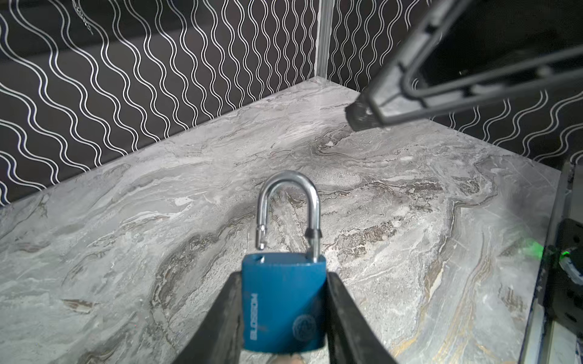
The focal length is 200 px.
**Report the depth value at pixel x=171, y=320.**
Its depth is about 26.7 centimeters.

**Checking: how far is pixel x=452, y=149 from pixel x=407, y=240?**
Around 30.1 centimeters, point to point.

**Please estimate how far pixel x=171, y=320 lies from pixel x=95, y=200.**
Straight line: 29.5 centimeters.

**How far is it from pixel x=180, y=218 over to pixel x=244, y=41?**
roughly 50.7 centimeters

